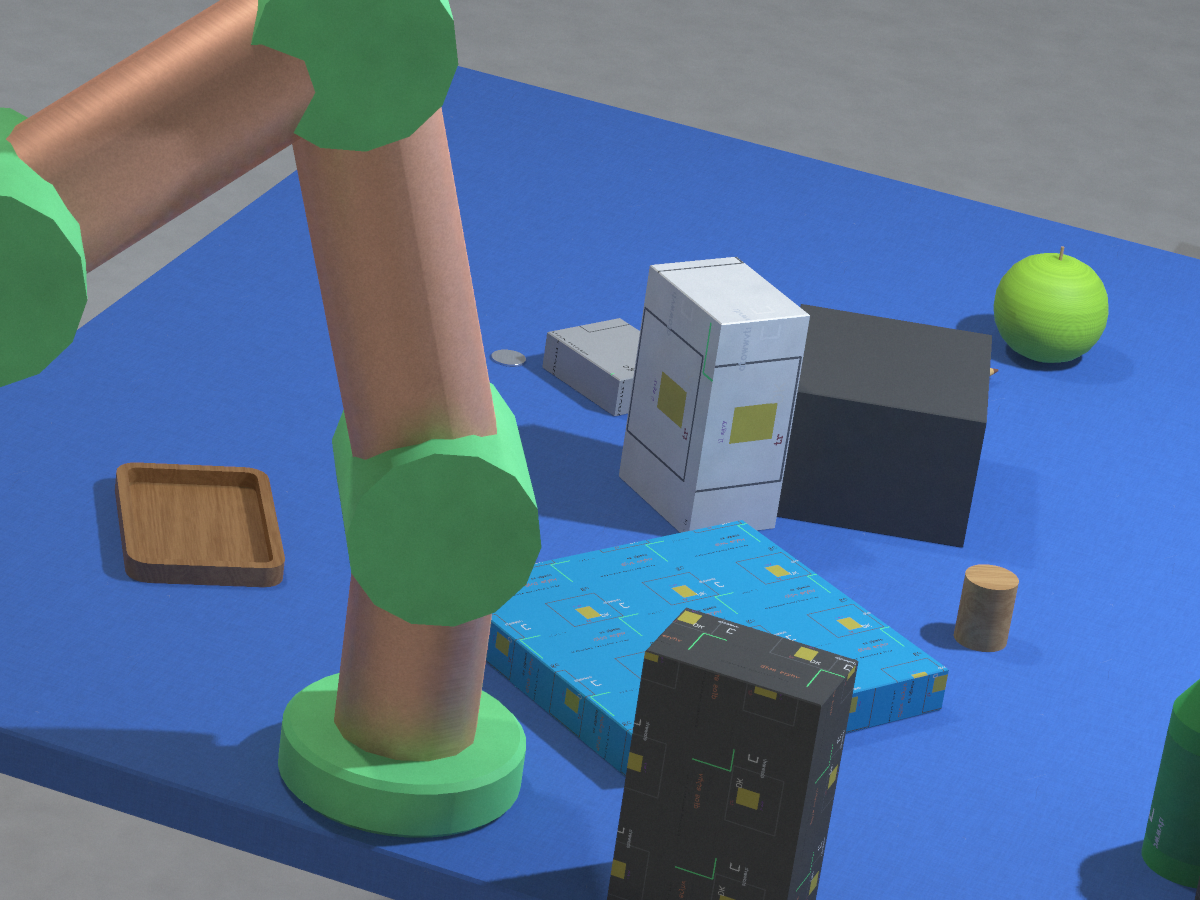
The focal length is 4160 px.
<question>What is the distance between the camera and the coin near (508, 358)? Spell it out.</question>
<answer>two hundred ninety-five centimetres</answer>
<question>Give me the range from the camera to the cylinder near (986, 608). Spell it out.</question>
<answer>two hundred sixty-three centimetres</answer>
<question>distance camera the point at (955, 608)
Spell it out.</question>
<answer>two hundred sixty-nine centimetres</answer>
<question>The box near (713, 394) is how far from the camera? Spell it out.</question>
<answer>two hundred sixty-nine centimetres</answer>
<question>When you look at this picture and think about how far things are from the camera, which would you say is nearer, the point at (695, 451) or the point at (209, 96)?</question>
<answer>the point at (209, 96)</answer>
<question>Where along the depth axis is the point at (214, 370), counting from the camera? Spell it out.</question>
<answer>two hundred eighty-seven centimetres</answer>
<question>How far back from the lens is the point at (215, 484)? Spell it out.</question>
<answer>two hundred seventy-one centimetres</answer>
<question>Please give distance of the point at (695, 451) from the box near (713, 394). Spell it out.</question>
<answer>five centimetres</answer>
